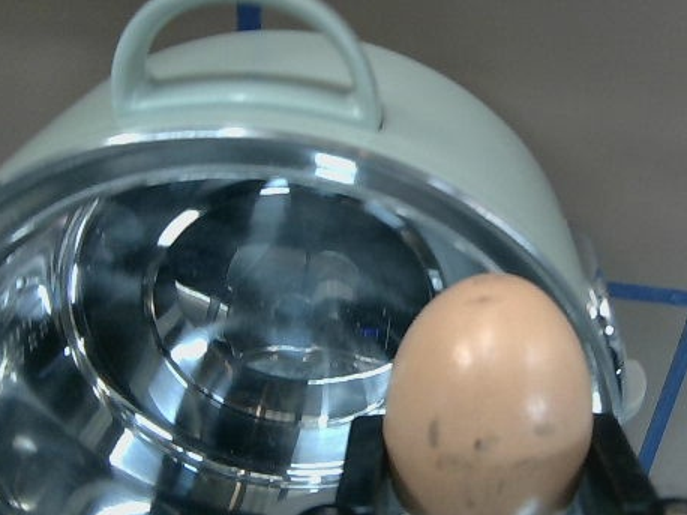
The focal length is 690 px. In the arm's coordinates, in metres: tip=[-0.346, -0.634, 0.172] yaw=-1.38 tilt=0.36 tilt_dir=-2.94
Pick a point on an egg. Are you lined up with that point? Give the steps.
Egg: at (488, 421)
Where the gripper would land: (451, 164)
Gap right in the image ≈ -0.001 m
Gap up in the image ≈ 0.029 m, after correcting for the viewing angle (in raw pixels, the point is below the landing spot)
Image right, in the arm's axes = (cos(yaw), sin(yaw)) = (cos(-1.38), sin(-1.38)) = (0.190, -0.982)
Image up, in the arm's axes = (-sin(yaw), cos(yaw)) = (0.982, 0.190)
Move = gap right × image right + gap up × image up = -0.001 × (0.190, -0.982) + 0.029 × (0.982, 0.190) = (0.028, 0.006) m
New position = tip + move = (-0.346, -0.634) + (0.028, 0.006) = (-0.318, -0.628) m
Length of the move = √(0.028² + 0.006²) = 0.029 m
Lined up (within 0.02 m)? 0.029 ≥ 0.02, so no
